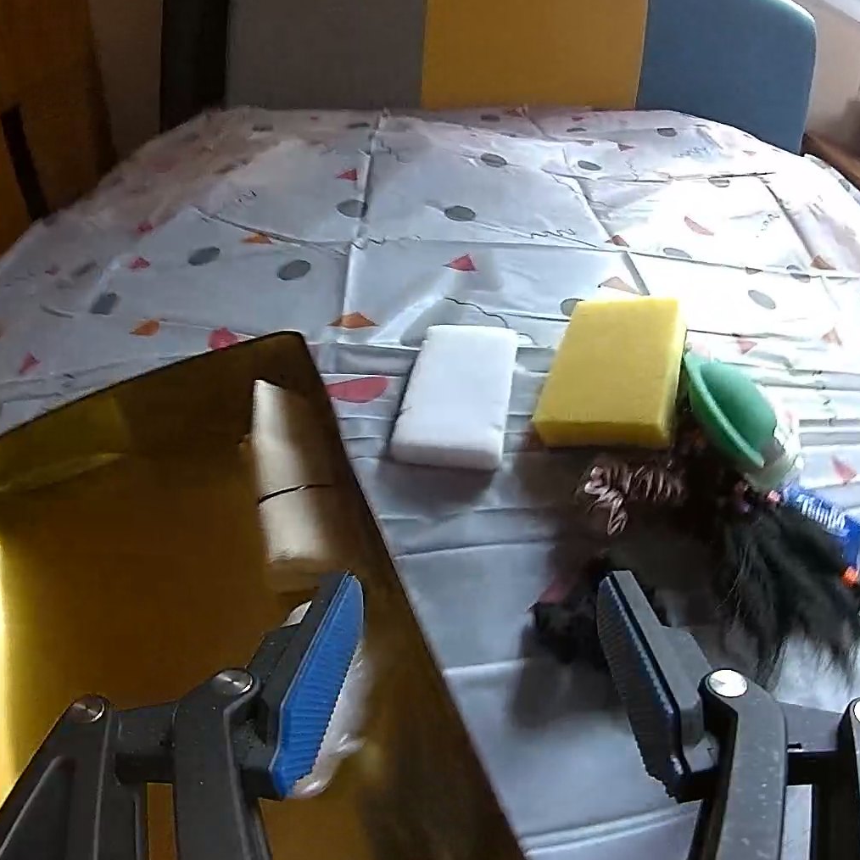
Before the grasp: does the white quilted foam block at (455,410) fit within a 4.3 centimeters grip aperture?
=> no
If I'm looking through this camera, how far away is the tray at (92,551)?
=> 22.1 centimeters
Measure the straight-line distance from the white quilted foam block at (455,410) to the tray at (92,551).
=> 21.8 centimeters
